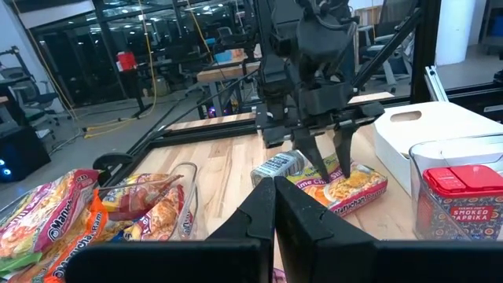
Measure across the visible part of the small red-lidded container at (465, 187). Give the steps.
Real span ≈ 6.3 cm
Edges: (459, 166), (459, 226)
Span in the image = 226 - 166 = 60 px
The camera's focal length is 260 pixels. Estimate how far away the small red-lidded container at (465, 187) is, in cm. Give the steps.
Distance = focal length · real span / span in the image = 260 · 6.3 / 60 = 27.3 cm
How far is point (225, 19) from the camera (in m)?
4.027
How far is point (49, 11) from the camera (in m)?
4.051
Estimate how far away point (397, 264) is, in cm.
3.6
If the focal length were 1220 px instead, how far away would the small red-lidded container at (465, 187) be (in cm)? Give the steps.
Distance = focal length · real span / span in the image = 1220 · 6.3 / 60 = 128.1 cm
